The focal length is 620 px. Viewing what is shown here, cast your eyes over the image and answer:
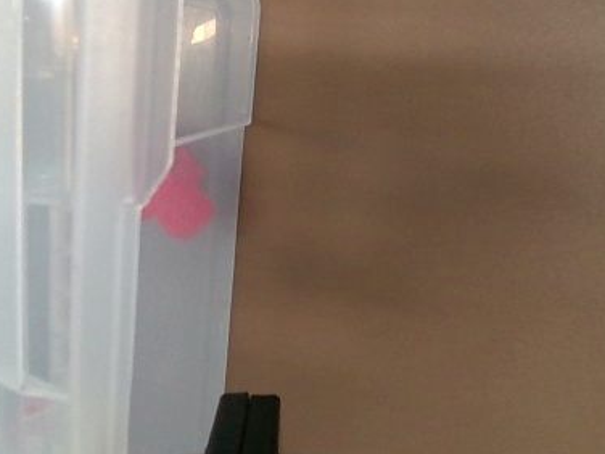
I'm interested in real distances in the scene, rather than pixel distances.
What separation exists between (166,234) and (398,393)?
0.13 metres

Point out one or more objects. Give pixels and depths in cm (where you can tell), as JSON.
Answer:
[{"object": "clear wall", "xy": [193, 314]}, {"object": "red block", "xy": [177, 198], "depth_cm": 28.6}]

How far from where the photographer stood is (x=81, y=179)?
0.480 ft

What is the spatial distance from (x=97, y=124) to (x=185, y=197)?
0.15 meters

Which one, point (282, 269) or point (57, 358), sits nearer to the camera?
point (57, 358)

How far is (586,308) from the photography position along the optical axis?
26.2 centimetres

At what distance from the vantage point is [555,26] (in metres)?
0.24

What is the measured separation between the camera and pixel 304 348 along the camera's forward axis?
317 mm

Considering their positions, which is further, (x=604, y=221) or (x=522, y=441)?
(x=522, y=441)

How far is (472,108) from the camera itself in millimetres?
262

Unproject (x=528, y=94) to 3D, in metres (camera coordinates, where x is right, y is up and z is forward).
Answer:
(0.092, 0.054, 0.252)

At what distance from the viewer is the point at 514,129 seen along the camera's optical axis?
257 millimetres

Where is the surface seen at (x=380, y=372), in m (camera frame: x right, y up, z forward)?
(0.037, -0.070, 0.304)

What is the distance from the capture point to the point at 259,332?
0.33 m

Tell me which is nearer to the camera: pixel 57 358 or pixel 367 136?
pixel 57 358

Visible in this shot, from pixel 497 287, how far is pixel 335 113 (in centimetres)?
10.5

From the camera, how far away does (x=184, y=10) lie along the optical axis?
0.881 feet

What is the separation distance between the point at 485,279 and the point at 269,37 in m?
0.15
